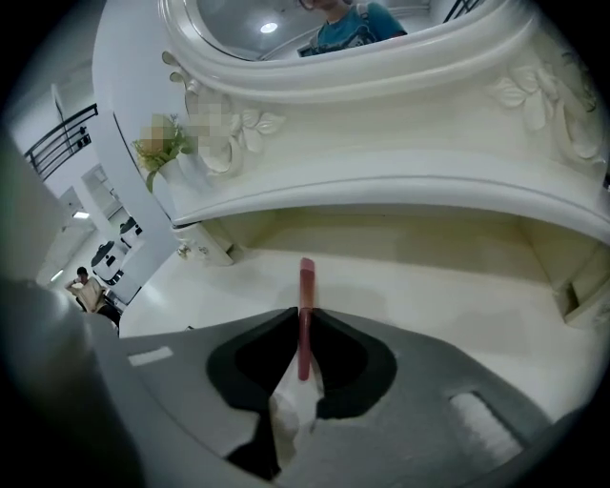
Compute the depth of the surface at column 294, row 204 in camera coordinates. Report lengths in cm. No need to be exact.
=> It's 8 cm away.
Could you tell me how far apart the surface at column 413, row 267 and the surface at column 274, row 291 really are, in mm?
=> About 135 mm apart.
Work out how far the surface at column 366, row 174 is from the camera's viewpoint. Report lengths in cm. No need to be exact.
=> The surface at column 366, row 174 sits about 6 cm away.
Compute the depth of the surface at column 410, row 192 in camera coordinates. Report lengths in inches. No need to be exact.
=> It's roughly 2 in from the lens.
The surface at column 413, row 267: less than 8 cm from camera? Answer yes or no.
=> No
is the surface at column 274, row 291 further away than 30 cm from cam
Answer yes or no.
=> No
